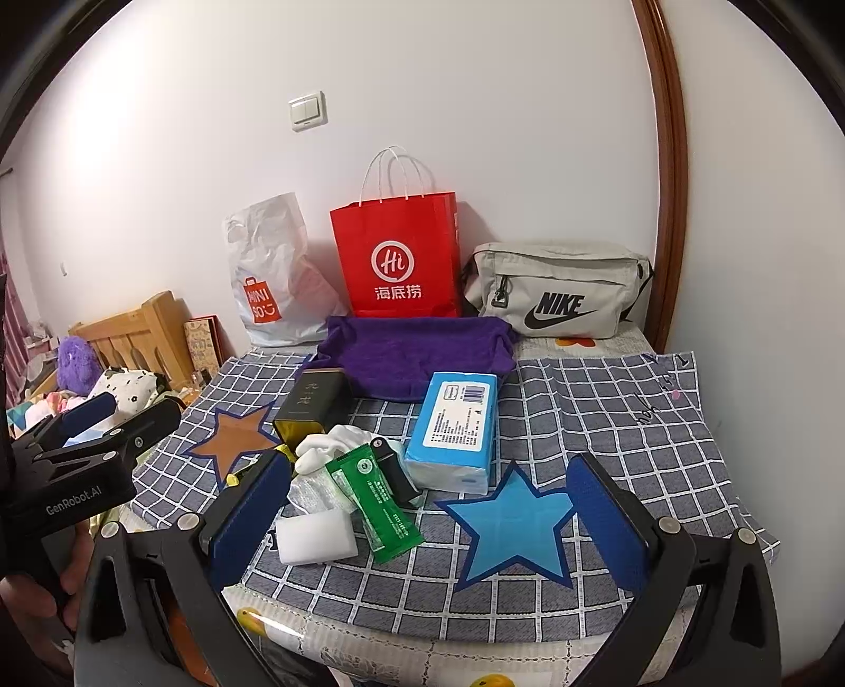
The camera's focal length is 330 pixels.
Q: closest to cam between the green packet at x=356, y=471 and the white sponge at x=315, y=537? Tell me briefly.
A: The white sponge is the nearer one.
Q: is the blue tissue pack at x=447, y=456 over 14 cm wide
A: no
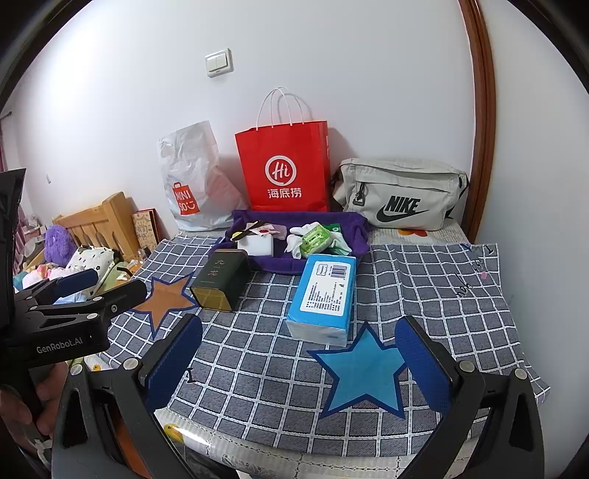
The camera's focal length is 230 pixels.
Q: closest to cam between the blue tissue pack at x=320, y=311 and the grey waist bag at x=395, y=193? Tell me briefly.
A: The blue tissue pack is the nearer one.
